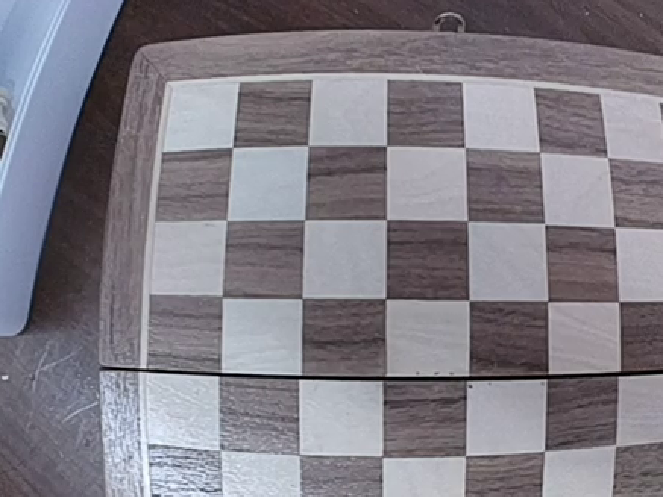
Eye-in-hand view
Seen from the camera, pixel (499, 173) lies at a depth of 19.1 centimetres.
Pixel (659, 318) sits 17.4 centimetres from the camera.
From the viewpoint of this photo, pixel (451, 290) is 18.4 centimetres away.
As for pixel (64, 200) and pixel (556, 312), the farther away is pixel (64, 200).
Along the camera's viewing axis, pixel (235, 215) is 19.7 centimetres out.
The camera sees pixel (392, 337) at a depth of 18.3 centimetres.
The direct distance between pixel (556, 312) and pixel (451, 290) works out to 4.1 centimetres.
